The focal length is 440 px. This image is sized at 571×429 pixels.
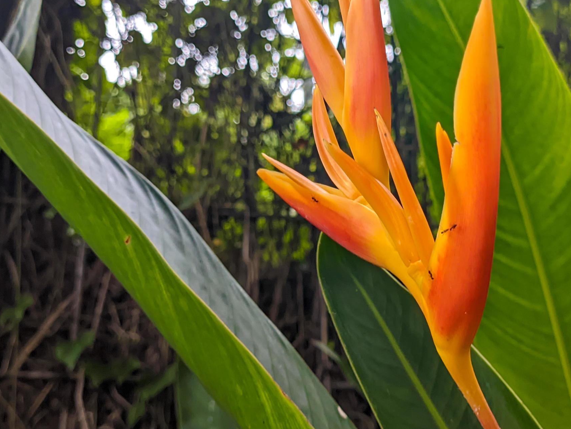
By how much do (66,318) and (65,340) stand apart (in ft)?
0.11

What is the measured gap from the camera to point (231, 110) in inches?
26.1

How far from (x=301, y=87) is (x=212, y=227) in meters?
0.25

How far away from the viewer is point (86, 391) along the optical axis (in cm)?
65

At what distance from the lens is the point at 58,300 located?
26.2 inches

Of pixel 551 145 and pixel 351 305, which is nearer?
pixel 551 145

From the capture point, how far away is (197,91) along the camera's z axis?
67 centimetres

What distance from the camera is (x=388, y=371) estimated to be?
29 centimetres

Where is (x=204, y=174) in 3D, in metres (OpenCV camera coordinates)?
(-0.12, -0.06, 0.66)

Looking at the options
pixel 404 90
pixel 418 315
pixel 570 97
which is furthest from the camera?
pixel 404 90

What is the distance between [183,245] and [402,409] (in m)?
0.17

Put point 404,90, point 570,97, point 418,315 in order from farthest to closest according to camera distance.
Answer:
point 404,90 > point 418,315 > point 570,97

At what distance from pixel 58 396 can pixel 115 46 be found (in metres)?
0.52

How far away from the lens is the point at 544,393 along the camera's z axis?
28 cm

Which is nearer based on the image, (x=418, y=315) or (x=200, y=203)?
(x=418, y=315)

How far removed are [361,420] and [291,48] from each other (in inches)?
21.5

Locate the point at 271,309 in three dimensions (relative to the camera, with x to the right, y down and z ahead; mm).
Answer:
(-19, 135, 644)

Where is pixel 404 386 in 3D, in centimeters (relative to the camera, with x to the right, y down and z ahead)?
(8, 11, 29)

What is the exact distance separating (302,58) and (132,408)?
0.55 metres

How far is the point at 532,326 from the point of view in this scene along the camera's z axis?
0.88ft

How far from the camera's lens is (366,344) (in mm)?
294

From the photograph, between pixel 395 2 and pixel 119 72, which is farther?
pixel 119 72

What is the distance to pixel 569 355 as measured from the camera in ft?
0.87
